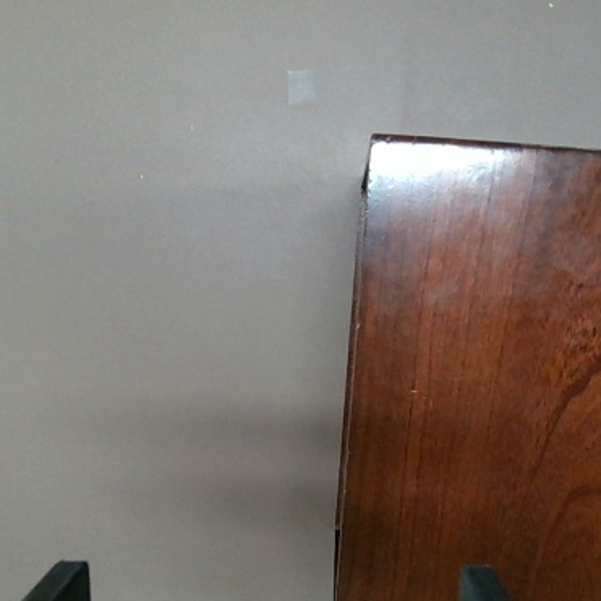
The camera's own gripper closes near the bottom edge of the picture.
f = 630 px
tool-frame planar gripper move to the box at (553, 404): Right 0.155m, up 0.007m.
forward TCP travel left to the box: 0.218m.
